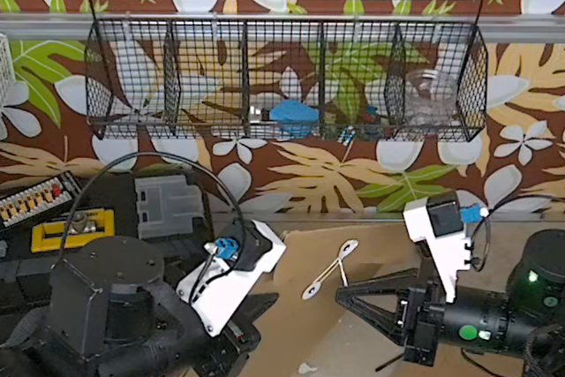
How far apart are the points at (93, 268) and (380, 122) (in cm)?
67.6
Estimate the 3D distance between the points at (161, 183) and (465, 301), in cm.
59.6
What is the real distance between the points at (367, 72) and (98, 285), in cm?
71.8
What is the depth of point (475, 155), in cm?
116.1
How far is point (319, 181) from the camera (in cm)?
121.2
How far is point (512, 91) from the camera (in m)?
1.056
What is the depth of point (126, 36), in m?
0.940
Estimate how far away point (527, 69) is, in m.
1.024
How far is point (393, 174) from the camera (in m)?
1.202
